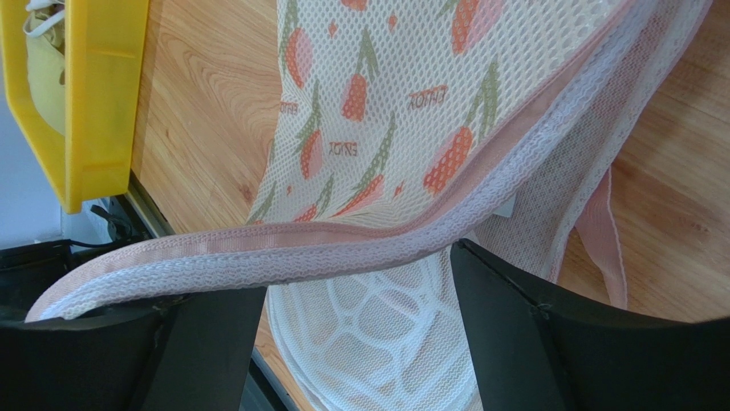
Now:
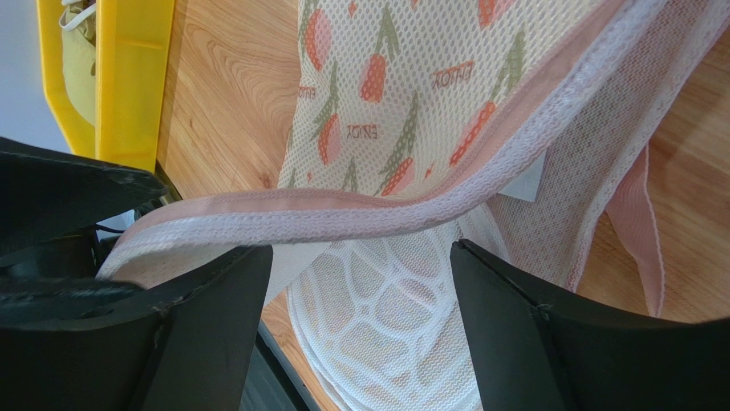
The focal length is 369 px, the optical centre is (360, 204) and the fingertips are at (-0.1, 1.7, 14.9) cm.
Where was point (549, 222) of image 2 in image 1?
[525, 236]
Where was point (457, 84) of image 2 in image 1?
[431, 106]
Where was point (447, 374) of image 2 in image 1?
[433, 382]
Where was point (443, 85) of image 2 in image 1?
[418, 106]
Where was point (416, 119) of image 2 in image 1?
[392, 138]
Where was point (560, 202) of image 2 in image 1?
[535, 217]
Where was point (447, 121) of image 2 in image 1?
[420, 142]
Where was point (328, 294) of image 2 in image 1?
[310, 306]
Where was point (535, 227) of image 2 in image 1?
[512, 240]
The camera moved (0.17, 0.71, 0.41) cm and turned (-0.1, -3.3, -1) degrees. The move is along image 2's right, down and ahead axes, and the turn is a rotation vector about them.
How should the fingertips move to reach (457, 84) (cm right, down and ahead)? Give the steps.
Match in image 1: (431, 106)
Lens distortion: small
Corrected for the turn = (431, 106) rotated by (0.1, 3.3, 1) degrees = (455, 105)
Parallax in y = 105 - 84 = 21 px
Pixels from centre = 105 - 204 = -99 px
Depth = (focal length * move down - pixels from centre * move ahead) / parallax = (369 * 0.71 - (-99) * 0.41) / 21 = (261.99 - (-40.59)) / 21 = 302.58 / 21 = 14.4 cm
Right of the camera = (x - centre x) * depth / focal length = (457 - 360) * 14.4 / 369 = 3.8 cm
Down from the camera = (y - centre y) * depth / focal length = (84 - 204) * 14.4 / 369 = -4.7 cm
From the fingertips = (right, down, depth) - fingertips = (3.8, -4.7, 14.4) - (-0.1, 1.7, 14.9) = (3.9, -6.4, -0.5) cm
Between the fingers? no
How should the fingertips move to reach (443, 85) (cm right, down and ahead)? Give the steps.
Match in image 1: (418, 106)
Lens distortion: small
Corrected for the turn = (418, 106) rotated by (0.1, 3.3, 1) degrees = (442, 105)
Parallax in y = 105 - 85 = 20 px
Pixels from centre = 105 - 204 = -99 px
Depth = (focal length * move down - pixels from centre * move ahead) / parallax = (369 * 0.71 - (-99) * 0.41) / 20 = (261.99 - (-40.59)) / 20 = 302.58 / 20 = 15.1 cm
Right of the camera = (x - centre x) * depth / focal length = (443 - 360) * 15.1 / 369 = 3.4 cm
Down from the camera = (y - centre y) * depth / focal length = (85 - 204) * 15.1 / 369 = -4.9 cm
From the fingertips = (right, down, depth) - fingertips = (3.4, -4.9, 15.1) - (-0.1, 1.7, 14.9) = (3.5, -6.6, 0.2) cm
Between the fingers? no
